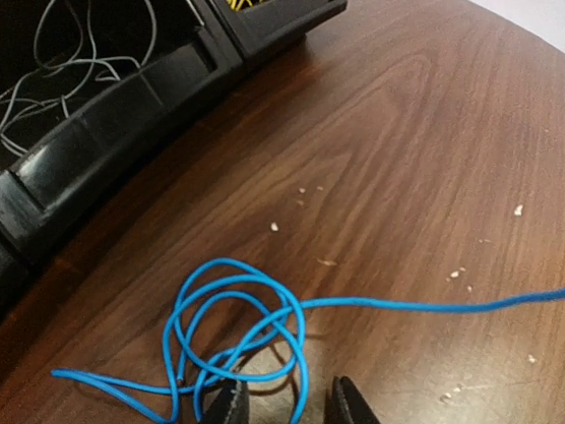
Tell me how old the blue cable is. I can't tell the cable's age from the photo.
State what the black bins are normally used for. Storing and sorting small items
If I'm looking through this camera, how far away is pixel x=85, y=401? 0.089 m
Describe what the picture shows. A loosely coiled blue cable lies on a brown wood-grain surface scattered with small pale bits, near black bins holding grey and yellow wires, with dark gripper tips at the bottom edge.
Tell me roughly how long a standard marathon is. About 42.2 kilometres
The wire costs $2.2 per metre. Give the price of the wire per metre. $2.2 per metre
